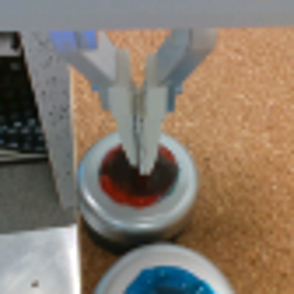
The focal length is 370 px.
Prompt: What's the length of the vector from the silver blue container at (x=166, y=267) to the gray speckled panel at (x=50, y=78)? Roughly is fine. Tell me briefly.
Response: ~1.03 m

